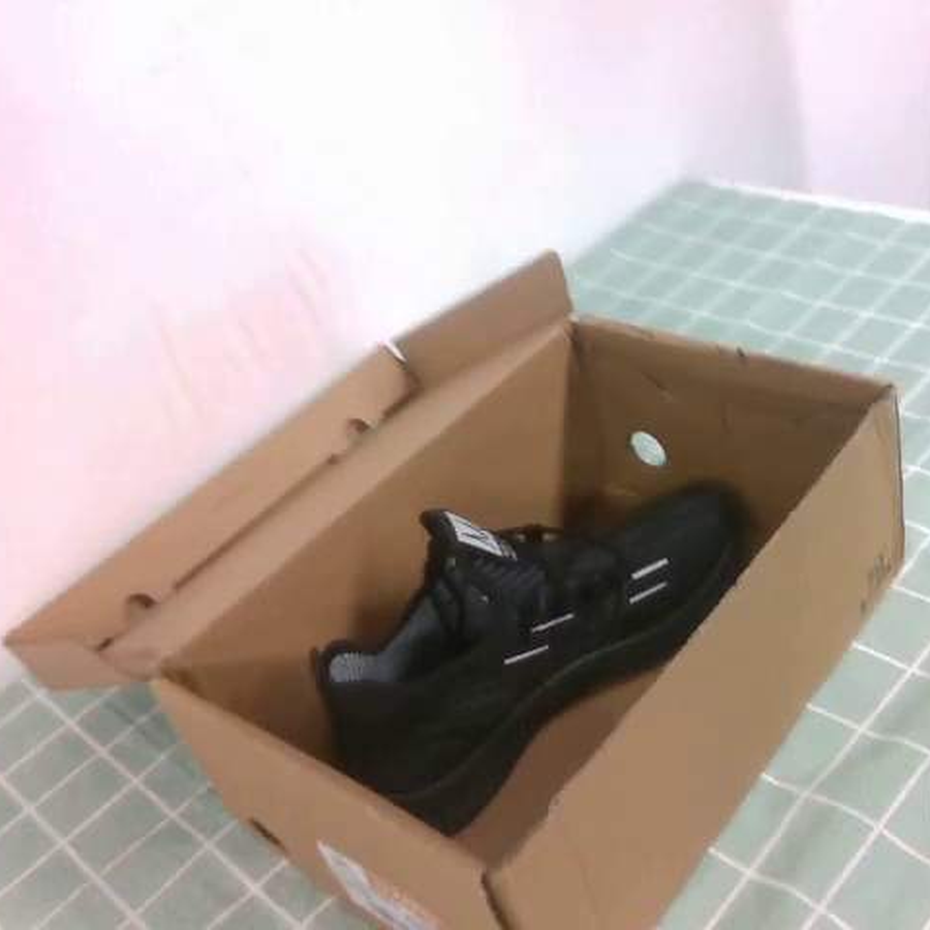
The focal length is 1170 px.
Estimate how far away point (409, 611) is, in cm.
59.0
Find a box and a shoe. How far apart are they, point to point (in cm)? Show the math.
Box: pixel (750, 661), depth ≈ 52.2 cm
Shoe: pixel (539, 620), depth ≈ 57.5 cm
Gap in the image plane ≈ 9.7 cm
Depth gap = 57.5 − 52.2 = 5.3 cm
Distance = √(gap in the image plane² + depth gap²) = √(9.7² + 5.3²) = 11.1 cm
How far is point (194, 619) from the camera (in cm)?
56.7
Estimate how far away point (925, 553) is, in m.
0.658
